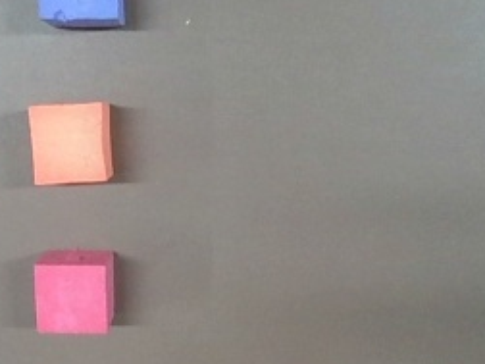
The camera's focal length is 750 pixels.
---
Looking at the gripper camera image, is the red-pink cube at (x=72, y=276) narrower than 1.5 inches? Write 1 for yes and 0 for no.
0
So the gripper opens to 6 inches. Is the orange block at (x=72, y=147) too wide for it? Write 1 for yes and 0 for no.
0
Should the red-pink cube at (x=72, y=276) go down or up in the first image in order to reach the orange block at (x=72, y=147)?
up
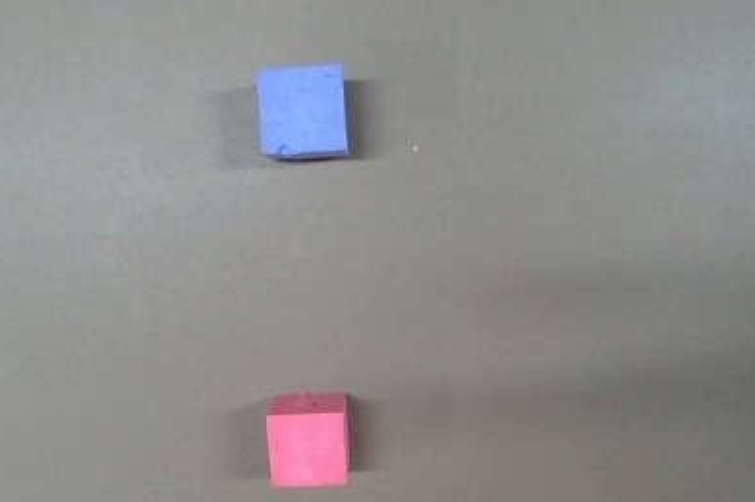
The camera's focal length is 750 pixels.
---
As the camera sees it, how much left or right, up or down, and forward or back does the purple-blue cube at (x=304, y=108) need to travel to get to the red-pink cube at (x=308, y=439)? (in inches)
0.0 inches to the right, 9.4 inches down, 1.9 inches forward
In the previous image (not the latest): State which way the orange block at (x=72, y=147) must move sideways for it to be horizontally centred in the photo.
right
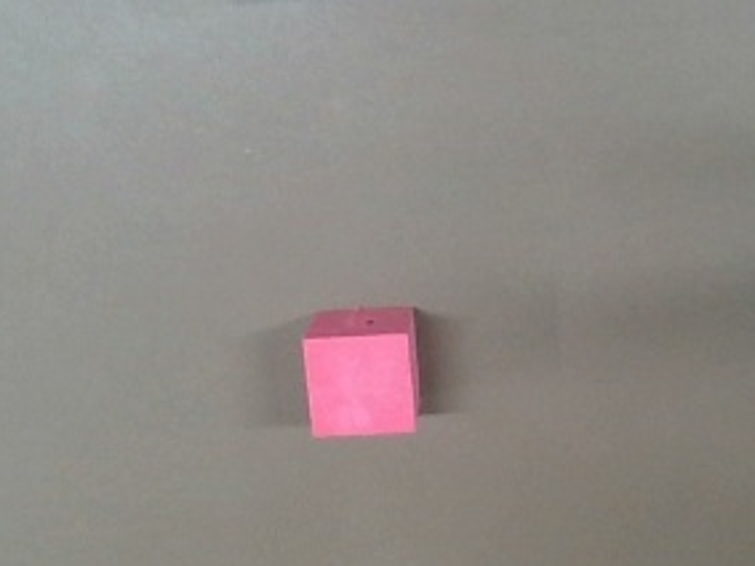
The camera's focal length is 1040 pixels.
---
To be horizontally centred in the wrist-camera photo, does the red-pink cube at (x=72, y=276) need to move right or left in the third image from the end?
right
